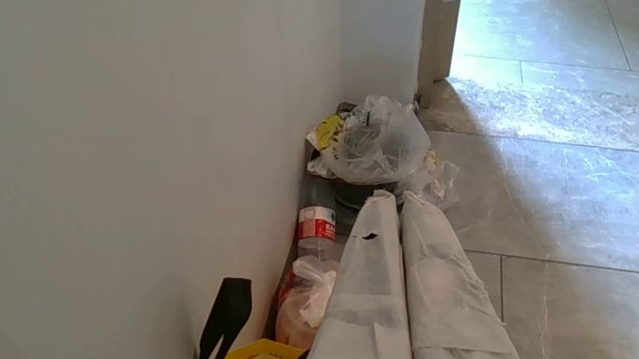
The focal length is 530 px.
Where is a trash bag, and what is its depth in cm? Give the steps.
Position in the image: (369, 141)
Endpoints: (310, 142), (429, 139)
Apparent size = sqrt((429 - 310)**2 + (142 - 139)**2) = 119 px
Physical size ~ 20.9 cm
Distance = focal length * physical size / apparent size = 530 * 20.9 / 119 = 93.1 cm
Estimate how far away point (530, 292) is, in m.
0.939
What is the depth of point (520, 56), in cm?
152.3
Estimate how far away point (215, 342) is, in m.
0.500
